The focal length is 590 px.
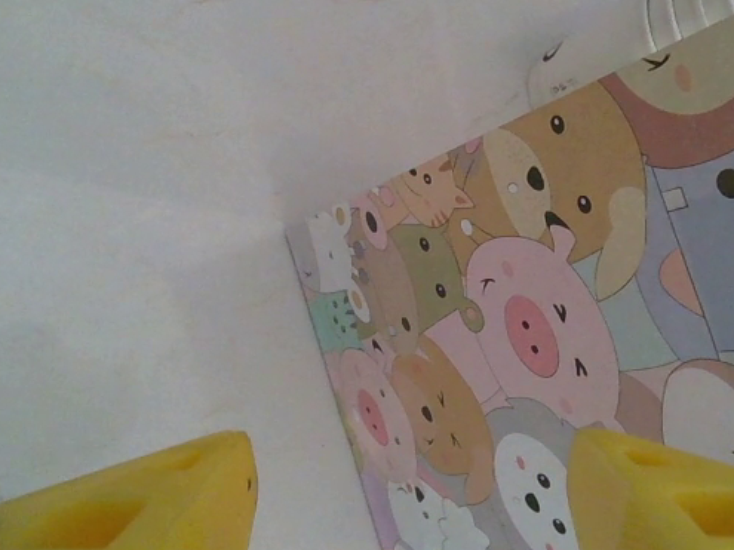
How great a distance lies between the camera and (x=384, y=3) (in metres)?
0.361

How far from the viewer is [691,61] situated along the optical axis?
0.113 m

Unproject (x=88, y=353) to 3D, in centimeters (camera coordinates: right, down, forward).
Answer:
(-12.1, 3.4, 26.1)

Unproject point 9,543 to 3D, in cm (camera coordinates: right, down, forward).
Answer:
(-3.7, 2.8, 6.4)

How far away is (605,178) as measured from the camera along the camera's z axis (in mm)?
139

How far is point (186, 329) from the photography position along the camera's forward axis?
282 mm

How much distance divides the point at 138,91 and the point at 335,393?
0.180 meters

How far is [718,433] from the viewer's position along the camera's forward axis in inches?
5.28

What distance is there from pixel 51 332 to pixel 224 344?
7.4cm

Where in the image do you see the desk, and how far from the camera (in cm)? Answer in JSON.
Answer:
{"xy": [150, 110], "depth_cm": 28.4}

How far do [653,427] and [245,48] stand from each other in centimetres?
26.8

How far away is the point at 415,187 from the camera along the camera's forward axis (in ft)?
0.670

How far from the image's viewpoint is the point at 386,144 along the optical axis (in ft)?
1.148

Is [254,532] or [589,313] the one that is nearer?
[589,313]

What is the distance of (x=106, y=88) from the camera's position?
275 millimetres

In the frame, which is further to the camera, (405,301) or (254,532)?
(254,532)

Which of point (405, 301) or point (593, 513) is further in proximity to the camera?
point (405, 301)

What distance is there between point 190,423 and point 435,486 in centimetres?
11.6
